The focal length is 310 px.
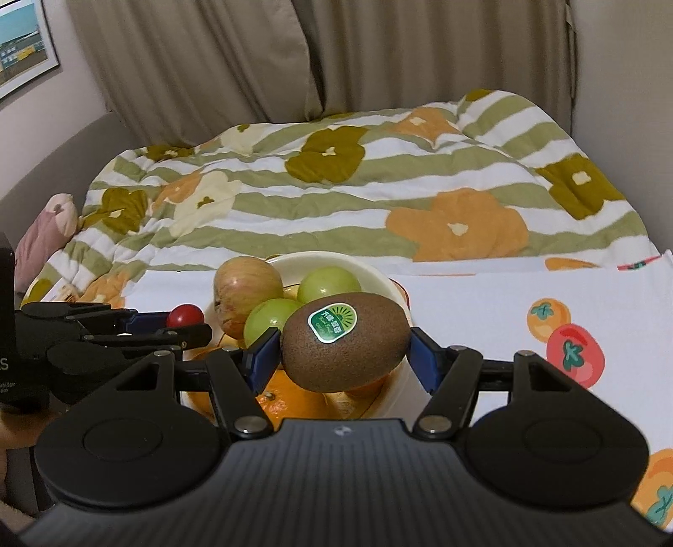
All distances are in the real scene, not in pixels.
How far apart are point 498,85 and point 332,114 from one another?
0.70 metres

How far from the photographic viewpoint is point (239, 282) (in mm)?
246

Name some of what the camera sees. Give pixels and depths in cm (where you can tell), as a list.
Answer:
- brown kiwi [343, 346]: 11.8 cm
- pink soft toy [46, 232]
- white cloth [484, 302]: 26.7 cm
- bowl [290, 261]: 31.1 cm

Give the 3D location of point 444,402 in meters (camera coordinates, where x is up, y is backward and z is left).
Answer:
(-0.034, -0.066, -0.025)

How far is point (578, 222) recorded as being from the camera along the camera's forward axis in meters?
0.52

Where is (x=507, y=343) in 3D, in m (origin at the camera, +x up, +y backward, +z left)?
(-0.071, -0.232, -0.141)

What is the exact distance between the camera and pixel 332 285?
250mm

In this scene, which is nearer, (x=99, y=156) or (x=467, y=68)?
(x=467, y=68)

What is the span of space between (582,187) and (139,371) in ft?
2.69

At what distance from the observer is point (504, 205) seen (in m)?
0.59

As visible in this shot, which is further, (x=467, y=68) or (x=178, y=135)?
(x=178, y=135)

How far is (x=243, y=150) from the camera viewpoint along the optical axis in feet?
3.74

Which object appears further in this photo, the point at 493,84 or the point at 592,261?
the point at 493,84

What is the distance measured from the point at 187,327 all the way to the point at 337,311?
0.486 ft

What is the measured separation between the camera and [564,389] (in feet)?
0.21

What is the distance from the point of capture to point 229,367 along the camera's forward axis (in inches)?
3.34

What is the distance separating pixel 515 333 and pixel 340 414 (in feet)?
0.53

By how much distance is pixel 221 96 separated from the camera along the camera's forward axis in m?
1.17
